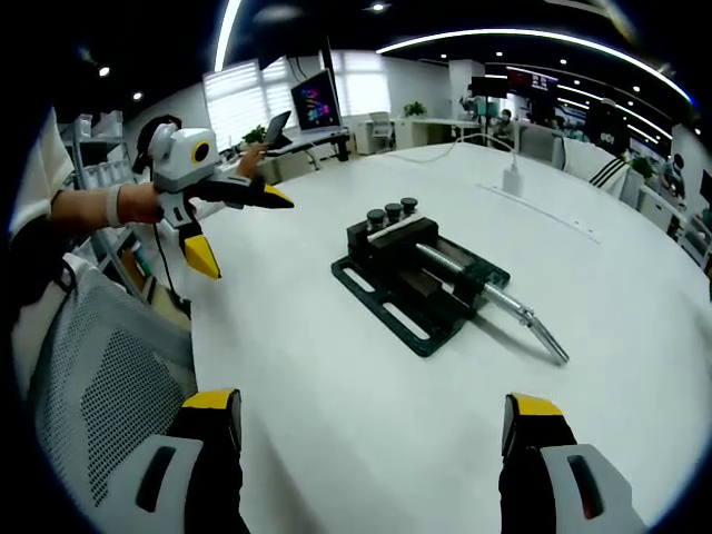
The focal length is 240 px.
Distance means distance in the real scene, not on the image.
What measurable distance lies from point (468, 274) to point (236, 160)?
8.804 ft

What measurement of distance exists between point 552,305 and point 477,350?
108 millimetres

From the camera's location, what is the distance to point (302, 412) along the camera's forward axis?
0.147 meters

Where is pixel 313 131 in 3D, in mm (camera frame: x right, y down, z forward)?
(-219, -621, 818)

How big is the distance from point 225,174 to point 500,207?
44.1 centimetres

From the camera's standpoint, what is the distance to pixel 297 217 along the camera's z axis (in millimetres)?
405

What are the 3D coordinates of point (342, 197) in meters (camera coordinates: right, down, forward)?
(-0.048, -0.170, 0.453)

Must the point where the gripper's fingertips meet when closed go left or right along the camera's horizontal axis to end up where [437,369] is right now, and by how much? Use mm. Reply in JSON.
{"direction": "right", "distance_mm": 50}

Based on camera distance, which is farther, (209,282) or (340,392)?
(209,282)

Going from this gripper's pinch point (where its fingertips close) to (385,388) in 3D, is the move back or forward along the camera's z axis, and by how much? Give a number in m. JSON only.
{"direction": "forward", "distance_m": 0.031}

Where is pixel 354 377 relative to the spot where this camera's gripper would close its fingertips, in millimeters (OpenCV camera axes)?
(-13, 10, 41)

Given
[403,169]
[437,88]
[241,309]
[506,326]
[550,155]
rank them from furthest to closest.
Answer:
[437,88], [550,155], [403,169], [241,309], [506,326]

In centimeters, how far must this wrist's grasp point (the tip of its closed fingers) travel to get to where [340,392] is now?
4.4

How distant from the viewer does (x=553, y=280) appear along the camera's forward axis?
0.210m

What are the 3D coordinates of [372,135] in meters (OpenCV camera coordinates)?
(0.112, -2.671, 3.708)

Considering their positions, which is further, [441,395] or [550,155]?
[550,155]

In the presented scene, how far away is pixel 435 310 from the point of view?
0.180m

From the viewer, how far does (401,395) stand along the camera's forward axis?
0.151 meters

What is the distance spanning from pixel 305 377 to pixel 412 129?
3.935m

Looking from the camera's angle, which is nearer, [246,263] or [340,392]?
[340,392]

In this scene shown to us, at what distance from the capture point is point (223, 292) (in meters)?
0.267

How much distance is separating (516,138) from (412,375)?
233.5 centimetres

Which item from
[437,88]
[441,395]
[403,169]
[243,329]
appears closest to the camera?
[441,395]

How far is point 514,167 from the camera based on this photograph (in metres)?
0.369

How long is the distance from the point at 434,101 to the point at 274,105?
11.015ft

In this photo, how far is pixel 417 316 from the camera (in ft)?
0.645

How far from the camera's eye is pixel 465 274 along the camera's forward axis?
175mm
